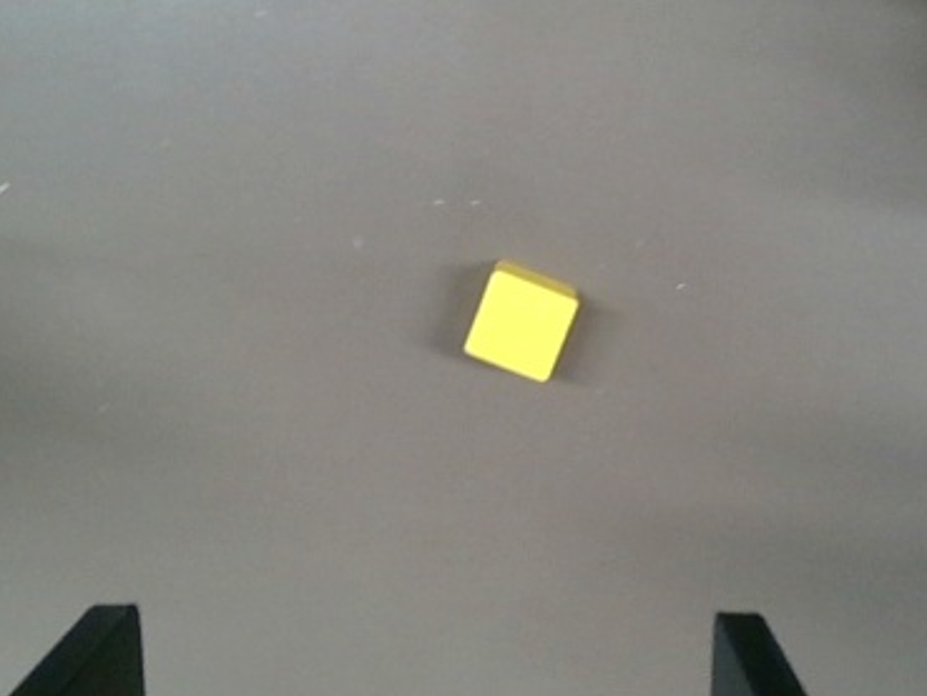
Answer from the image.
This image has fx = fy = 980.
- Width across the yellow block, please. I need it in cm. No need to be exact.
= 5
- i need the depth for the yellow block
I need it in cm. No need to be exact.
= 55
